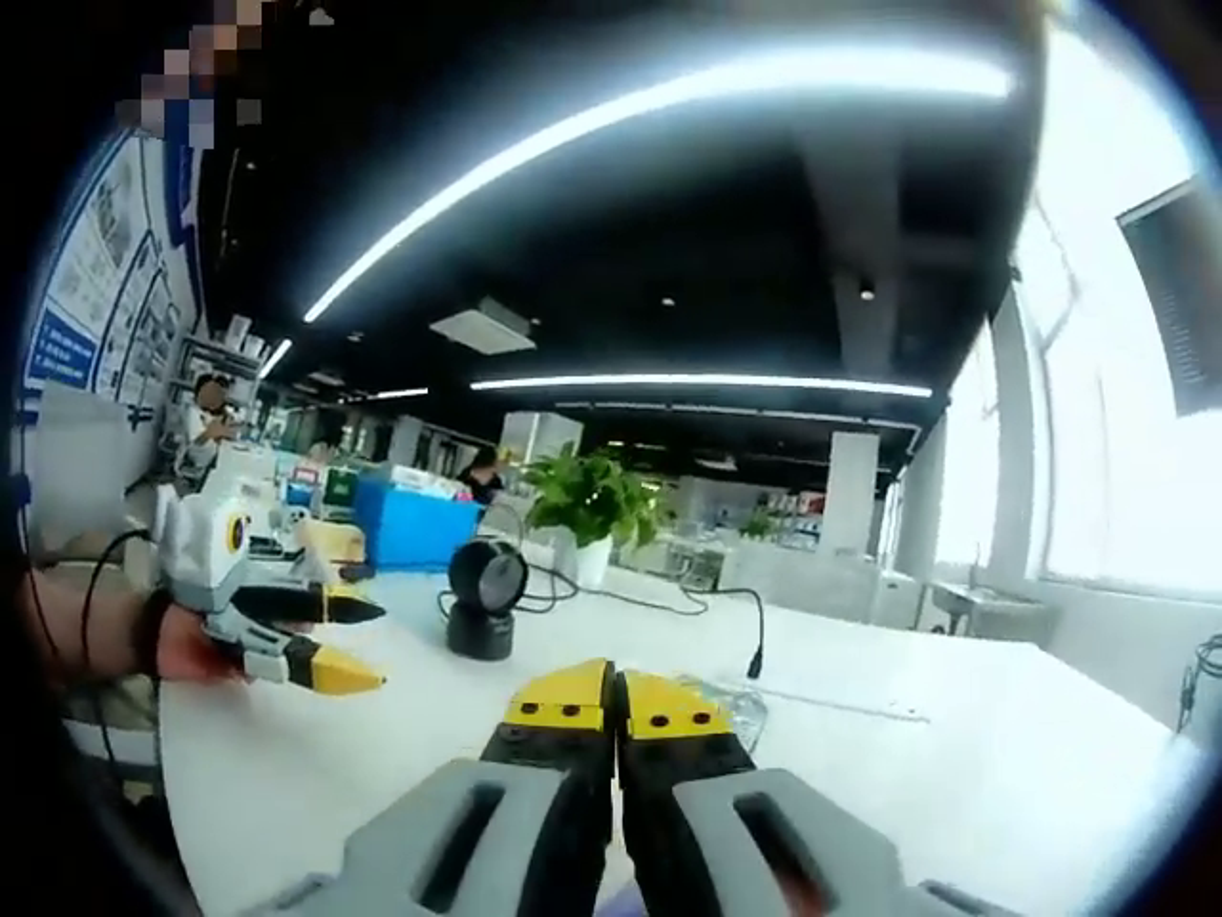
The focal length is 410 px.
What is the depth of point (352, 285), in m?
3.250
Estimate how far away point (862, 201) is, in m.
1.597
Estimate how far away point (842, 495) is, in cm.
471.2
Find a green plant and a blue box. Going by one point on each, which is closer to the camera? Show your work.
Green plant: pixel (592, 497), depth: about 88.8 cm
Blue box: pixel (413, 530), depth: about 63.6 cm
Comparison: 63.6 < 88.8
Closer: blue box
